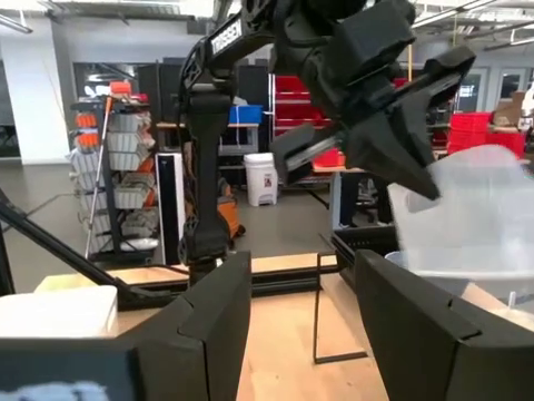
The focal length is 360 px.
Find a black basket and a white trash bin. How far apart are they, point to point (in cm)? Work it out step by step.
Black basket: pixel (375, 238), depth ~ 50.1 cm
White trash bin: pixel (261, 177), depth ~ 391.6 cm
Gap across the image ~ 38.2 cm
Depth gap = 391.6 - 50.1 = 341.5 cm
Straight-line distance = sqrt(gap across the image**2 + depth gap**2) = sqrt(38.2**2 + 341.5**2) = 343.6 cm
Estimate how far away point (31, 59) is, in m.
4.59
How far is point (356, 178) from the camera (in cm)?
285.2
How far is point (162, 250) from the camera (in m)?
2.56
